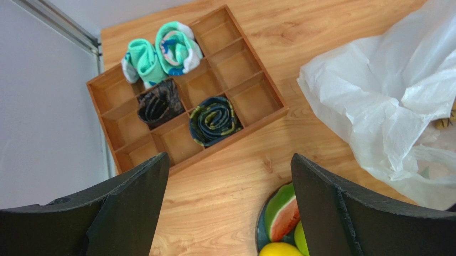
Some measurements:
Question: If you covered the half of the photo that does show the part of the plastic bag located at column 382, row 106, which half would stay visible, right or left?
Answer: left

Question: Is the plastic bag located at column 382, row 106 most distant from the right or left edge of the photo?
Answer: left

